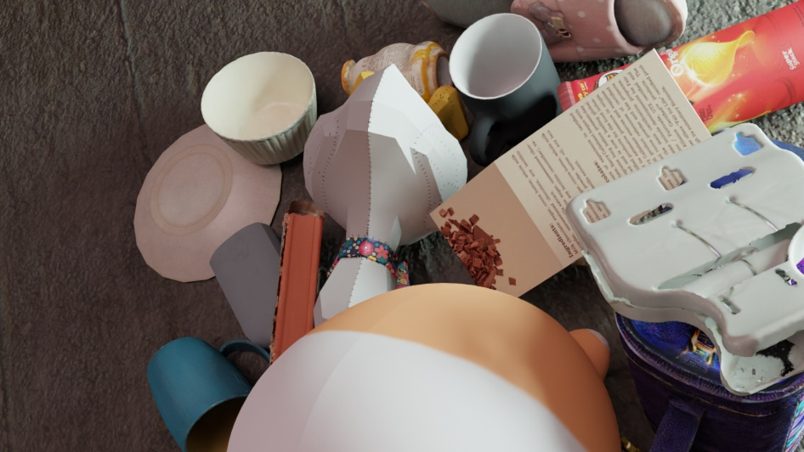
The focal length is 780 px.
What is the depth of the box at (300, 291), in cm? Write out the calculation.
Opposite edges: (296, 200), (279, 356)
Actual span: about 14.2 cm
Span in pixels = sqrt((296 - 279)^2 + (356 - 200)^2) = 157 px
Distance = focal length * actual span / span in pixels = 780 * 14.2 / 157 = 70.5 cm
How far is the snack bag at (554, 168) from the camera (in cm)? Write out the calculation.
Opposite edges: (462, 262), (689, 103)
Actual span: about 21.4 cm
Span in pixels = sqrt((689 - 462)^2 + (262 - 103)^2) = 277 px
Distance = focal length * actual span / span in pixels = 780 * 21.4 / 277 = 60.3 cm
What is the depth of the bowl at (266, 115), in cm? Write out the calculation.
Opposite edges: (201, 108), (316, 108)
Actual span: about 11.8 cm
Span in pixels = 316 - 201 = 115 px
Distance = focal length * actual span / span in pixels = 780 * 11.8 / 115 = 80.0 cm
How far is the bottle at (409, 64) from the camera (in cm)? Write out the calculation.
Opposite edges: (340, 76), (440, 82)
Actual span: about 9.9 cm
Span in pixels = sqrt((440 - 340)^2 + (82 - 76)^2) = 100 px
Distance = focal length * actual span / span in pixels = 780 * 9.9 / 100 = 77.2 cm
